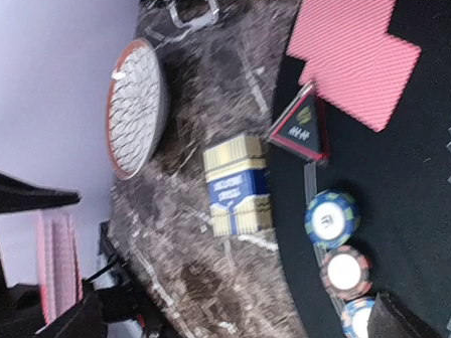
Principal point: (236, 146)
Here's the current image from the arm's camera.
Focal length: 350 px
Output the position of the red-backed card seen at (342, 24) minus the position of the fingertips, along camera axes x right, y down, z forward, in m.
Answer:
(0.082, -0.147, 0.156)
